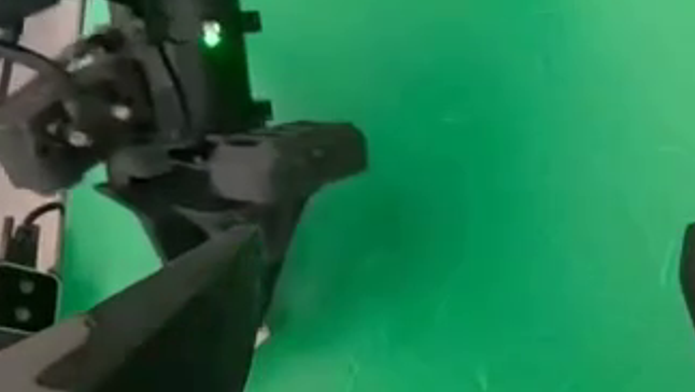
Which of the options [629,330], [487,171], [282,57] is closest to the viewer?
[629,330]

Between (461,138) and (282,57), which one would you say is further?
(282,57)

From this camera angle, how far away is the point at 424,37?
0.363m

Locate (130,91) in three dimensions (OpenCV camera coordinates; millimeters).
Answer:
(-84, -41, 277)

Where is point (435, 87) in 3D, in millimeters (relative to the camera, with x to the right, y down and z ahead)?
(45, -54, 346)

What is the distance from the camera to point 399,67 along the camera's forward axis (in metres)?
0.365

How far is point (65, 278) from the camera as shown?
1.516 feet

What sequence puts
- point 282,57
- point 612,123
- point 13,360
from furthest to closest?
point 282,57 → point 612,123 → point 13,360

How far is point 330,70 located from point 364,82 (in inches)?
1.11

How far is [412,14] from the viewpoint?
37.4 cm

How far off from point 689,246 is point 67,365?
85 mm

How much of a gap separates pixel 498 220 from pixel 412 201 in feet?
0.153

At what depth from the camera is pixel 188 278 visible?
88 mm

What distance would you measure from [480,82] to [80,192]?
29.3cm

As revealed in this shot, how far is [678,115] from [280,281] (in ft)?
0.664

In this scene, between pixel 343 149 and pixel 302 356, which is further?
pixel 302 356

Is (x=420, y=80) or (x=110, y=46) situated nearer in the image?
(x=110, y=46)

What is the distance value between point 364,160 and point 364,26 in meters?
0.138

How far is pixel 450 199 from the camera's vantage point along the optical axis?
31.8cm

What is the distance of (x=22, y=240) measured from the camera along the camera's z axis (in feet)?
1.516

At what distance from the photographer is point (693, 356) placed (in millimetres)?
236

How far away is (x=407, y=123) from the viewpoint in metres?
0.348

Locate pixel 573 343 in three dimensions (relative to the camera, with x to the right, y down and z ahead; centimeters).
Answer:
(8.5, 5.5, 26.3)
